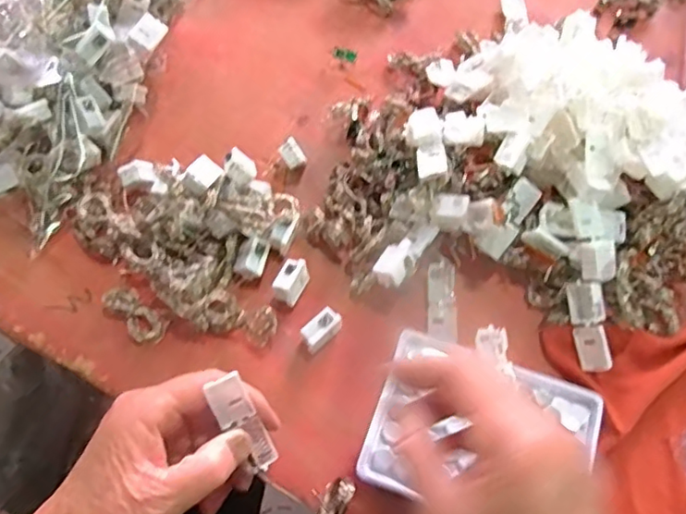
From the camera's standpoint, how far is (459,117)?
40.7 cm

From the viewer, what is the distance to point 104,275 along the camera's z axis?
1.356 feet

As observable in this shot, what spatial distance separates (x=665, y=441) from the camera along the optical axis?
36.4 centimetres

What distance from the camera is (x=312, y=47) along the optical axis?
1.696 feet

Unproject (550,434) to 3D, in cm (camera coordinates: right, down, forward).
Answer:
(8.0, 6.9, 22.7)

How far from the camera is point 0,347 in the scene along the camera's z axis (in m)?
0.715

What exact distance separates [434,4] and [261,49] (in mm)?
164

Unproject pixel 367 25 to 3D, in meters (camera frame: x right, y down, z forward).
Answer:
(0.022, -0.208, 0.530)

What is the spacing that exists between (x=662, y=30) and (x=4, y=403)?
78.1cm

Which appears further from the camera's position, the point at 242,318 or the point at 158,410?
the point at 242,318

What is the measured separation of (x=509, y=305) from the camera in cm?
40.7

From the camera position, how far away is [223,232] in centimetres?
41.1

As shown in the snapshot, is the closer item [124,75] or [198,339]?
[198,339]

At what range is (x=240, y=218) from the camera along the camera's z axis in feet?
1.277

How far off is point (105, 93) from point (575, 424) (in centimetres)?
41.1

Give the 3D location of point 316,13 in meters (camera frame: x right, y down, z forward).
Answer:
(-0.024, -0.223, 0.539)

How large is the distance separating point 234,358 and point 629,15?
463 mm

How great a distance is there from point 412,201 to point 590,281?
124 millimetres

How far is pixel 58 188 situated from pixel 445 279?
0.281m

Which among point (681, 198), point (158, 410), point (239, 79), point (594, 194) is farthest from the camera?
point (239, 79)

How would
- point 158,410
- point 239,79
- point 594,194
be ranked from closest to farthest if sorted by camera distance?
point 158,410 → point 594,194 → point 239,79

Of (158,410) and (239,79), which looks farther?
(239,79)

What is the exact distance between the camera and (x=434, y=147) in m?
0.408
